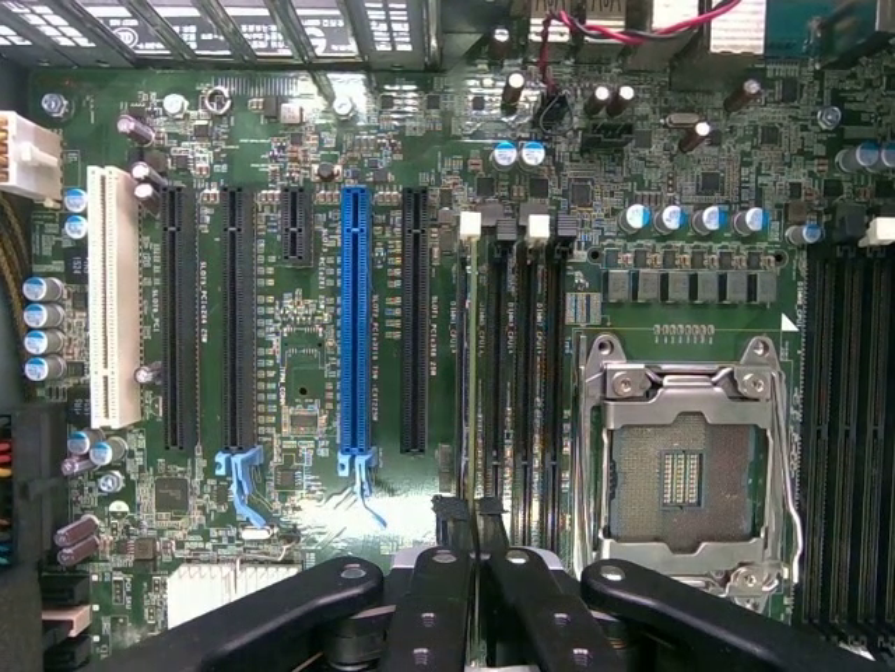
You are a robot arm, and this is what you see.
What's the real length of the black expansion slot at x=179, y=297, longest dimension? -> ~8.8 centimetres.
